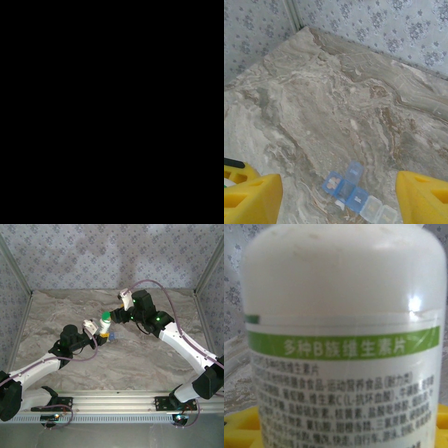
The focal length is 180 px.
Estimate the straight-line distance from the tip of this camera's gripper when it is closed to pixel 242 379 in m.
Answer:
0.378

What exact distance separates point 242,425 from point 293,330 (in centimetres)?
4.7

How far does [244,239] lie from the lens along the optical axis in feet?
1.607

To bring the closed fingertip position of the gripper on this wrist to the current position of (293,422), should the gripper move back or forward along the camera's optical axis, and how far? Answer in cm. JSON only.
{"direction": "back", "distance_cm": 4.6}

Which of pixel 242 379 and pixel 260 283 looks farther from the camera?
pixel 242 379

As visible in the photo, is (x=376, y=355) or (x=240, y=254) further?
(x=240, y=254)

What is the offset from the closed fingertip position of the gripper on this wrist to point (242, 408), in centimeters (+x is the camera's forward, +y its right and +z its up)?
(25.5, -18.1, -9.8)

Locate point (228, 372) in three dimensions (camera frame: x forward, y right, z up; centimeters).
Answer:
(42.2, -23.8, -8.2)

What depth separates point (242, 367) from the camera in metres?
0.432

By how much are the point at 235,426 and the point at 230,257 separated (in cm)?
52.7

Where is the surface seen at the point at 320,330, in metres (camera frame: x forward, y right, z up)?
(0.041, -0.003, 0.001)

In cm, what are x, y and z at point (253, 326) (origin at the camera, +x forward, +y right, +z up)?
(4.8, -2.1, 0.2)

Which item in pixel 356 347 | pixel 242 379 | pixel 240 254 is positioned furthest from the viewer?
pixel 240 254

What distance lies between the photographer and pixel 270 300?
0.143ft

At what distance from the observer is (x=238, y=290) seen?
1.706 feet

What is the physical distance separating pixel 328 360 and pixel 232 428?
4.7cm

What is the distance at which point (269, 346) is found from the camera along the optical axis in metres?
0.045

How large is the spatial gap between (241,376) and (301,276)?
43.2cm

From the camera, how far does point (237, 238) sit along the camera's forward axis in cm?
47.7

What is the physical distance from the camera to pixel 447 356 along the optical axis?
0.400 meters

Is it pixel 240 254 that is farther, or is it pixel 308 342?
pixel 240 254

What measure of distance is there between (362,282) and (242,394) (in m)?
0.405

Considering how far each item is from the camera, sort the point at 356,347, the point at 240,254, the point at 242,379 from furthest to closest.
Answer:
the point at 240,254 > the point at 242,379 > the point at 356,347

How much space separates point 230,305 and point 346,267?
56.1 centimetres

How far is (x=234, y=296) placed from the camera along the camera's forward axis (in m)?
0.515

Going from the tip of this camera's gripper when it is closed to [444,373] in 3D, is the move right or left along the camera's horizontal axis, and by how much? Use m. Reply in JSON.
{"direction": "right", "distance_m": 0.219}

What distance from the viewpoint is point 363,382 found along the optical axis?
0.041m
